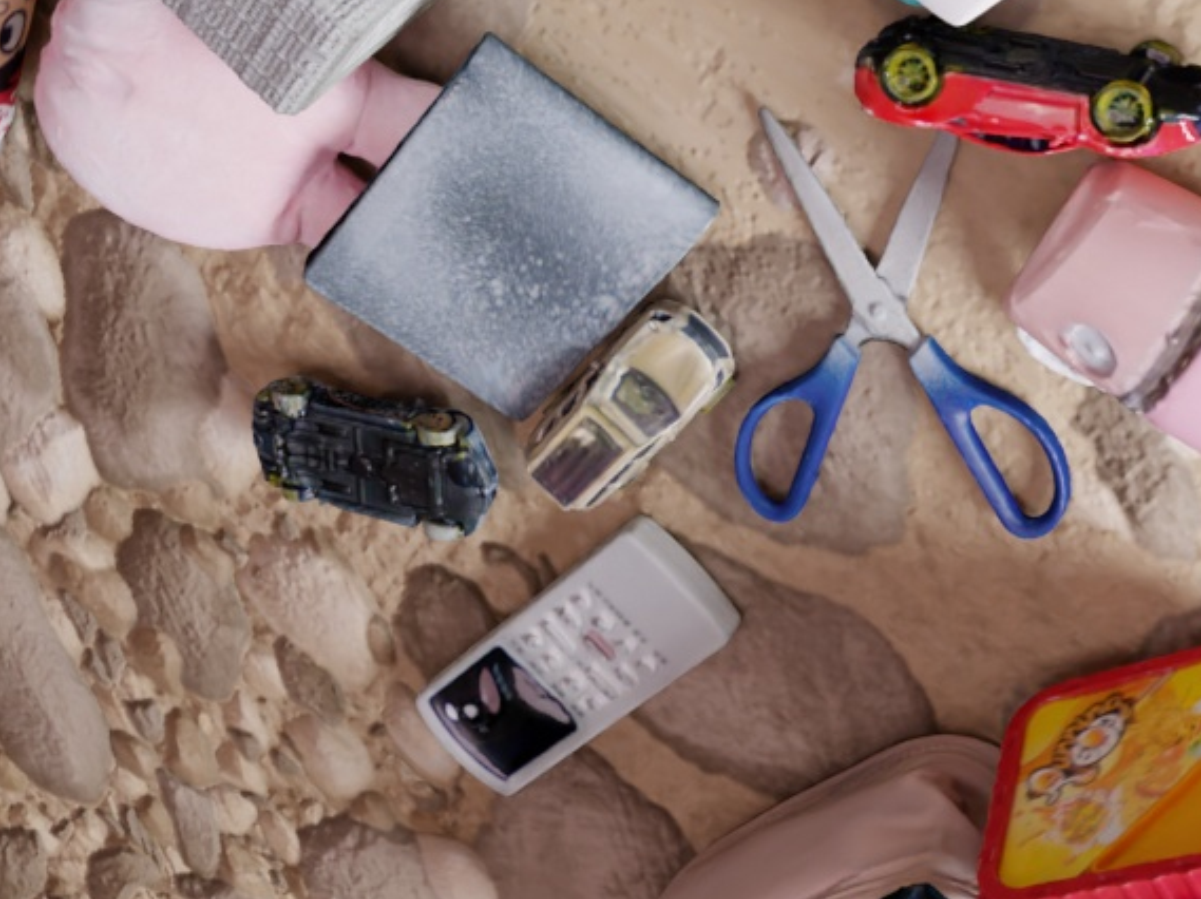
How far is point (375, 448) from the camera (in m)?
0.721
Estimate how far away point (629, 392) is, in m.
0.661
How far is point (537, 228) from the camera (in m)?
0.648
